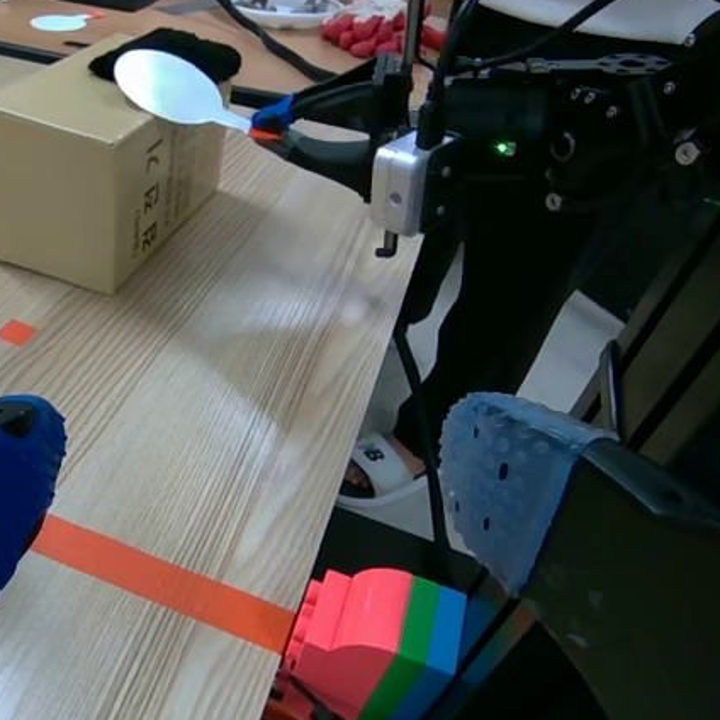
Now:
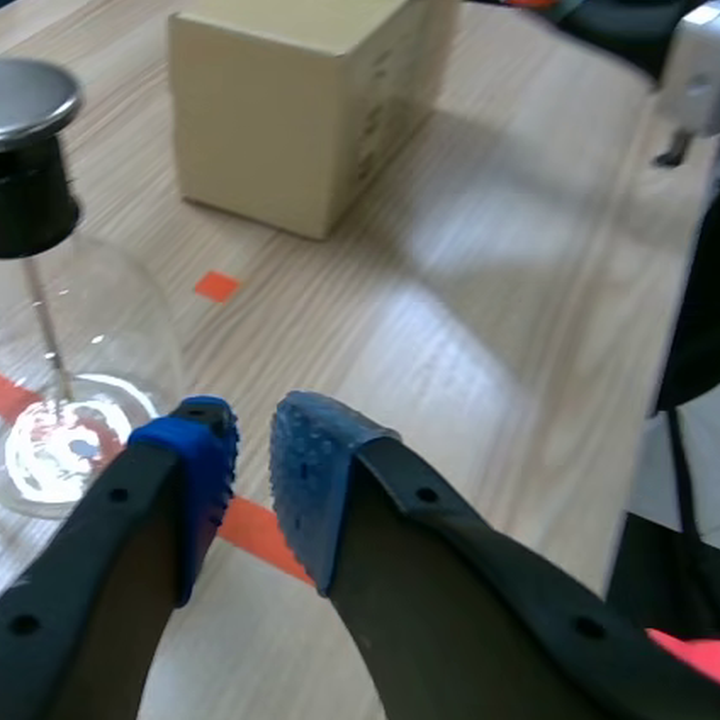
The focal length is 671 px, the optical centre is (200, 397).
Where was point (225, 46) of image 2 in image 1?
[18, 131]
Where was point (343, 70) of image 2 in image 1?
[115, 156]
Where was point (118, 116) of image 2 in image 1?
out of view
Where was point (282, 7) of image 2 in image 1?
[68, 103]
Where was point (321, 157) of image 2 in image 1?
[103, 224]
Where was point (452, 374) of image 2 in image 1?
[210, 403]
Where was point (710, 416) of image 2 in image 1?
hidden
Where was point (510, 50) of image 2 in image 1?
hidden
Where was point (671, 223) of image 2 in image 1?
[389, 285]
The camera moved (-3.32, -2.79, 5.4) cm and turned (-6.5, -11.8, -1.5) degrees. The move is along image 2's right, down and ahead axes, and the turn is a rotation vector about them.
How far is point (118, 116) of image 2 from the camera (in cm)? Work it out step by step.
Same point in image 1: out of view, so can't triangulate
Depth by eye: about 47.3 cm
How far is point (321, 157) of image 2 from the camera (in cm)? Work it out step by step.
Same point in image 1: (103, 224)
Lens distortion: small
With the camera's turn undone = (103, 224) rotated by (6.5, 11.8, 1.5) degrees = (247, 141)
Shift in x = 247 - 321 = -74 px
Pixels from centre = 247 - 200 = 47 px
Depth = (focal length * move right - pixels from centre * move ahead) / shift = (671 * (-3.32) - 47 * 5.4) / (-74) = (-2227.72 - 253.8) / (-74) = -2481.52 / (-74) = 33.5 cm
